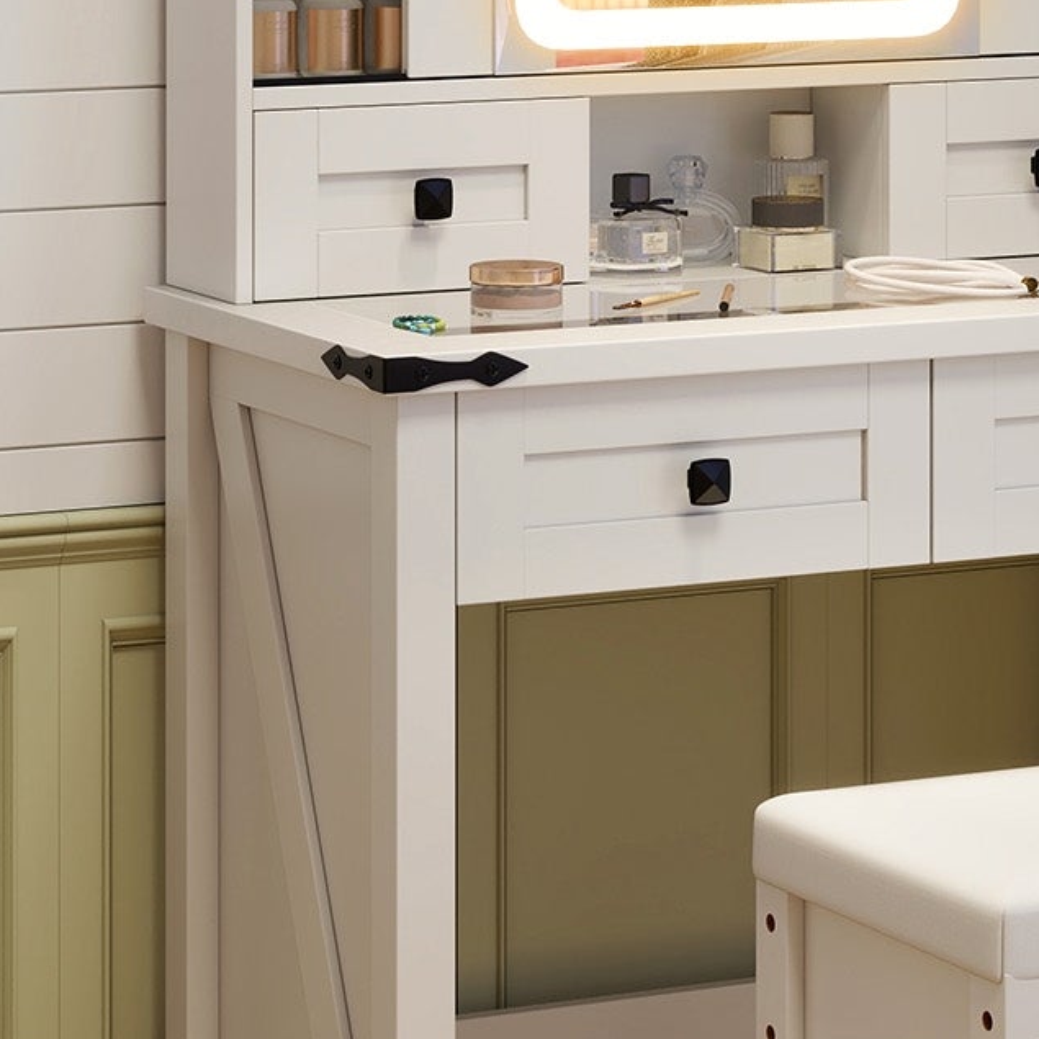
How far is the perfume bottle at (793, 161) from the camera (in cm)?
324.2
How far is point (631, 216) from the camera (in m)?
3.15
